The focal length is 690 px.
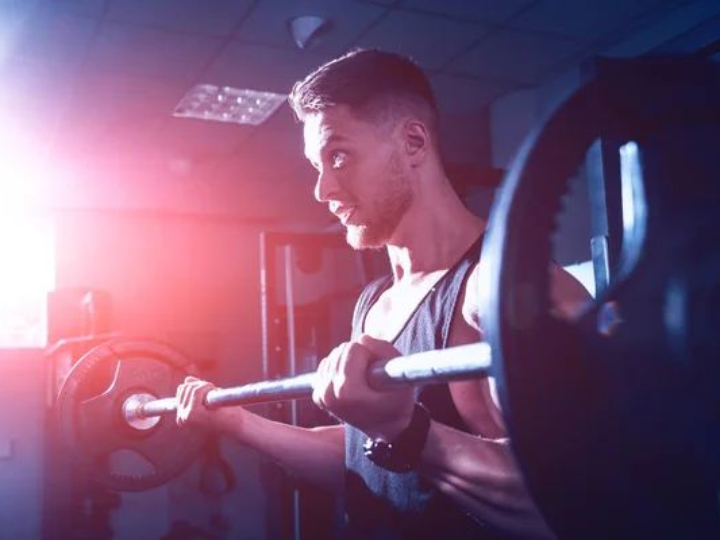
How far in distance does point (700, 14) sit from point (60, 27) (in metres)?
2.83

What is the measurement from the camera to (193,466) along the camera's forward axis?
4.73 metres

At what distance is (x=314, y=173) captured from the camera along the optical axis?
5206 millimetres

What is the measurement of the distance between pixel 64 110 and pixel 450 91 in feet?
7.13

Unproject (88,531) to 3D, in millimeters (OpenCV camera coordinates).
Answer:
(-1432, 1379, 3649)

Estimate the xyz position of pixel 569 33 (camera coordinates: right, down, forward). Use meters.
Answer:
(1.00, -1.14, 3.30)

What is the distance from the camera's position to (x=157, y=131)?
14.3ft

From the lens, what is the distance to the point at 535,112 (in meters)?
3.91

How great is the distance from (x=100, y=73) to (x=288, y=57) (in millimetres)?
956

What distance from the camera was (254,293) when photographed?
5.53 meters

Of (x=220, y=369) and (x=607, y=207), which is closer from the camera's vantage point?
(x=607, y=207)

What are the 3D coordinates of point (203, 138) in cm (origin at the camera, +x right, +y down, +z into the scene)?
(-103, -87, 454)

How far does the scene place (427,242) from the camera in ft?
4.35

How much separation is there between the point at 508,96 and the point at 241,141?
176cm

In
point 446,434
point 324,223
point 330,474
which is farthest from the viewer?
point 324,223

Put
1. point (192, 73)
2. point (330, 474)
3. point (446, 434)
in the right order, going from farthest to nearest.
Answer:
point (192, 73), point (330, 474), point (446, 434)

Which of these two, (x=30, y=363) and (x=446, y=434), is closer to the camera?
(x=446, y=434)

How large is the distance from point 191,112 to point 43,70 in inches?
36.1

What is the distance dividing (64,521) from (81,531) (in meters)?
0.35

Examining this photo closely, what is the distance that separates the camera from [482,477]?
34.9 inches

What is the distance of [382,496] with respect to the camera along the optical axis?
1.11 m

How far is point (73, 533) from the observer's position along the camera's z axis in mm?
3708
